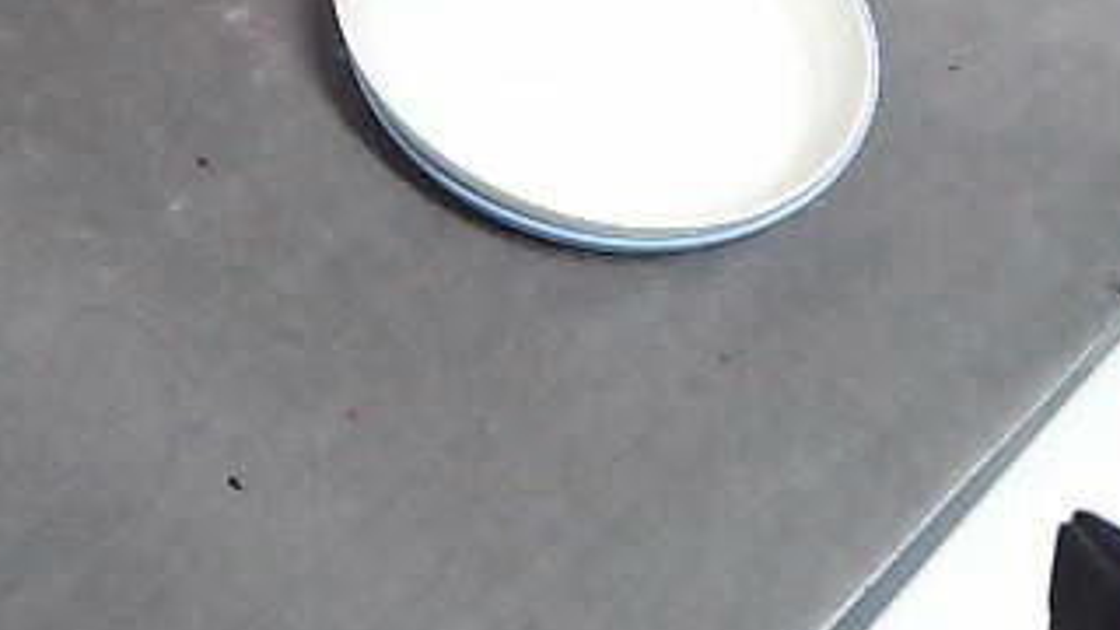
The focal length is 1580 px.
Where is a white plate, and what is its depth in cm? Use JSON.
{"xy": [596, 22], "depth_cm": 60.4}
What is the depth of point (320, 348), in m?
0.519
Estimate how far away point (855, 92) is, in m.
0.576
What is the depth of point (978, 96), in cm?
61.8
